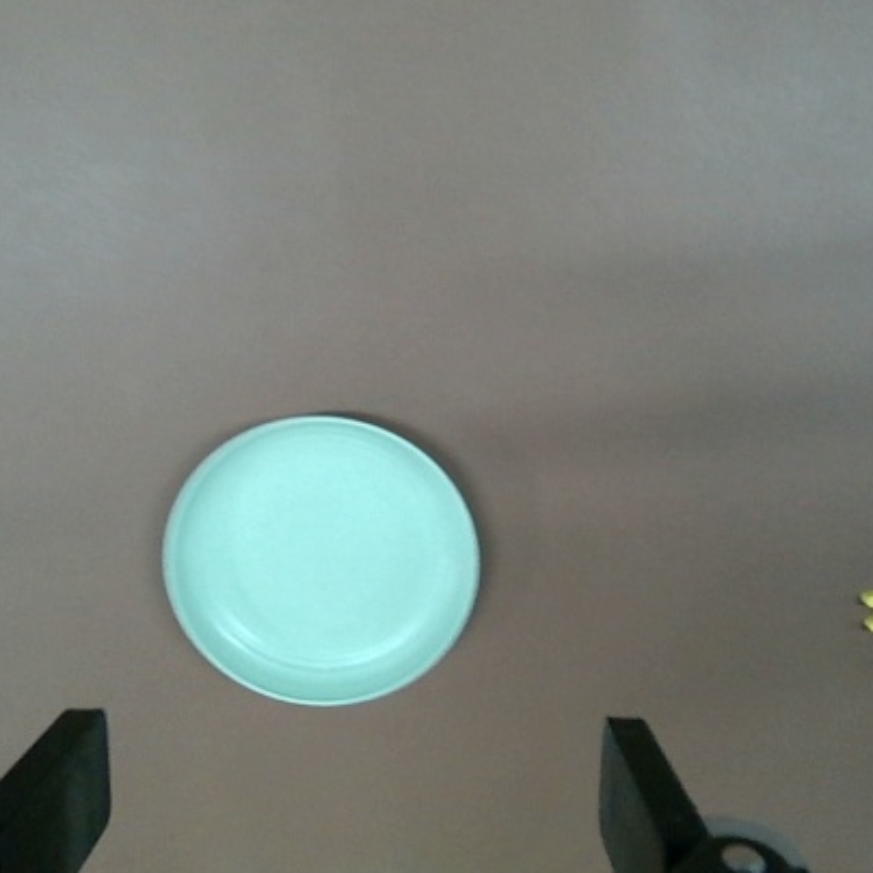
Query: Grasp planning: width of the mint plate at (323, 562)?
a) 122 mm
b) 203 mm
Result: b) 203 mm
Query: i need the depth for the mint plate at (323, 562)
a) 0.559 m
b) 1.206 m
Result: a) 0.559 m
